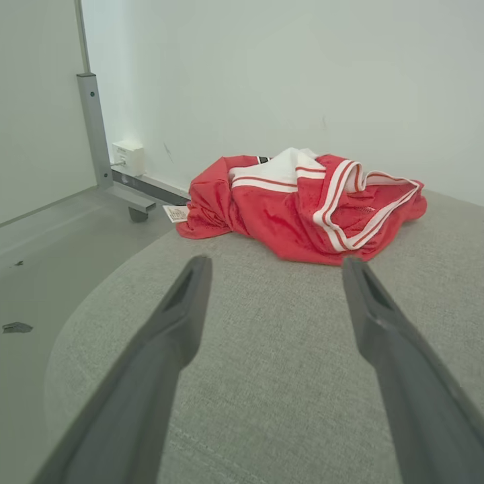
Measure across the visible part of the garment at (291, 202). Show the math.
Actual span: about 23.3 cm
Edges: (192, 181), (400, 227)
Span in the image = sqrt((400 - 192)^2 + (227 - 181)^2) = 213 px
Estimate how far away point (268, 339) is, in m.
0.251
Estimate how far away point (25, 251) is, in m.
0.830
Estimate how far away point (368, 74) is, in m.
0.645
